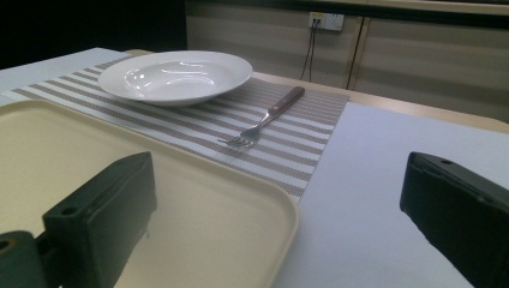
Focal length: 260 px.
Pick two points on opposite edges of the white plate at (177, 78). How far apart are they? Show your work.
Actual span ≈ 20.0 cm
Edges: (100, 78), (249, 78)
Span in the image = 249 − 100 = 149 px
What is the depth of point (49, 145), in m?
0.266
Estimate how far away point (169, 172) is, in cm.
23.4
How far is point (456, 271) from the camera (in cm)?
16.4
